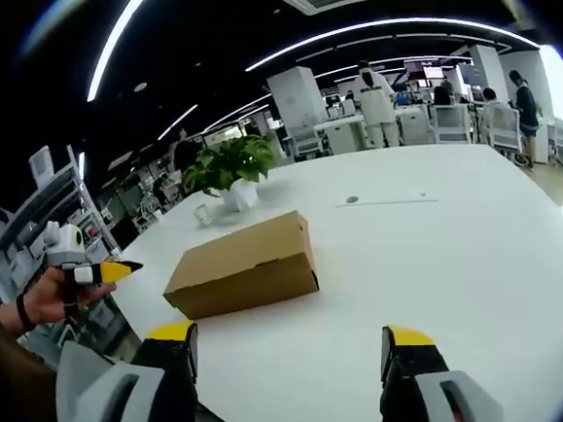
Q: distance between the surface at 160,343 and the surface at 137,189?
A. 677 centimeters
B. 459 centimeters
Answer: A
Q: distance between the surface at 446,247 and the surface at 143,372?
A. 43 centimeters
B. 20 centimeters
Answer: A
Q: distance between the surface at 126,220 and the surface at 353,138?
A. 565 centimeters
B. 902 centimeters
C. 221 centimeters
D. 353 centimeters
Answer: D
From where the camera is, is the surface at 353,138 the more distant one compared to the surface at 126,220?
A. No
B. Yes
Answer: B
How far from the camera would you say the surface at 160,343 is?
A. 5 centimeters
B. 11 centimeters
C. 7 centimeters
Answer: C
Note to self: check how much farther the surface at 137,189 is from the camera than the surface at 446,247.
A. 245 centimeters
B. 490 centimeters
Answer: B
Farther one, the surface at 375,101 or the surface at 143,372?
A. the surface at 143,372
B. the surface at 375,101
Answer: B
